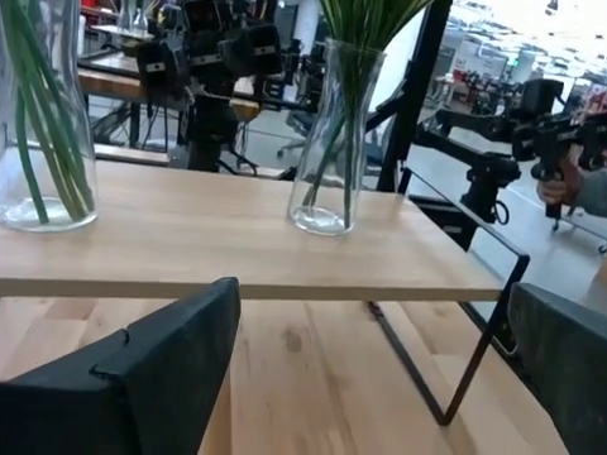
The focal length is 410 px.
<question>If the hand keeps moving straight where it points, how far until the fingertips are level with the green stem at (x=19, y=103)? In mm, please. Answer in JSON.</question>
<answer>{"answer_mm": 144}</answer>
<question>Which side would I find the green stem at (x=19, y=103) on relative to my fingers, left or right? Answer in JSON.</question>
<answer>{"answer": "left"}</answer>
